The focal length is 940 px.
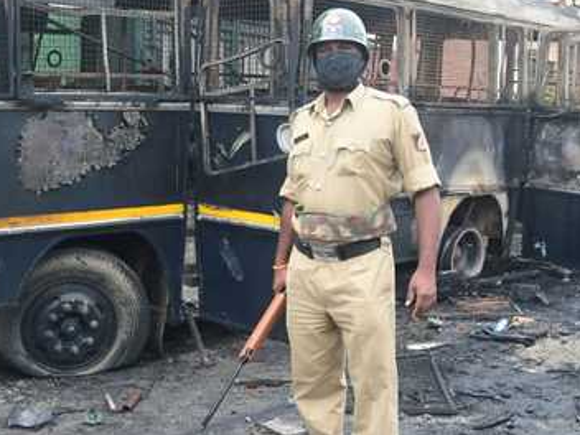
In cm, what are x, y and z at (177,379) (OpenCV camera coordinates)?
(-69, 99, 570)

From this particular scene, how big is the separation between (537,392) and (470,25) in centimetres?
333

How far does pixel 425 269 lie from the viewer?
3.53 metres

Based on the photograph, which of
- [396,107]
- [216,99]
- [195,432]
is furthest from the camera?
[216,99]

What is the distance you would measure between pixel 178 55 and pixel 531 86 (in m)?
4.01

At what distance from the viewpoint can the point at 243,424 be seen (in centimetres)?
494

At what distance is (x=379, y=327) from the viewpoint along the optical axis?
11.4 feet

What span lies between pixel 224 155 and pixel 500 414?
7.09 feet

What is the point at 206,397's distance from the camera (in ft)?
17.6

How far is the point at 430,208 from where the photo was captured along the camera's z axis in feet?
11.6

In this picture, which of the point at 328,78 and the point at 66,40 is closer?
the point at 328,78

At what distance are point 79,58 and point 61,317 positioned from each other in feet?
4.99

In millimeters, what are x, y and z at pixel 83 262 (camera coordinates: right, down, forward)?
(-1228, 270, 5508)

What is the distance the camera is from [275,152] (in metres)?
5.48

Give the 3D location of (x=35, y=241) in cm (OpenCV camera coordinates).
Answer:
(-143, 13, 518)

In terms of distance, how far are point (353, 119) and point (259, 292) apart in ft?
7.56

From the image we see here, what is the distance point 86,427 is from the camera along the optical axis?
4.82 metres

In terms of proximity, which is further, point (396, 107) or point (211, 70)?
point (211, 70)

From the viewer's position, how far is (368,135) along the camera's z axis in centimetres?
349

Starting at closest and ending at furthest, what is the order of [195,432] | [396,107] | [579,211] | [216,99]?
[396,107] < [195,432] < [216,99] < [579,211]

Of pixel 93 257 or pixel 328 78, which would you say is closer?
pixel 328 78

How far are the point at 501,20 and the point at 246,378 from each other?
408 centimetres

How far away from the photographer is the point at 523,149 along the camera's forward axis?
343 inches
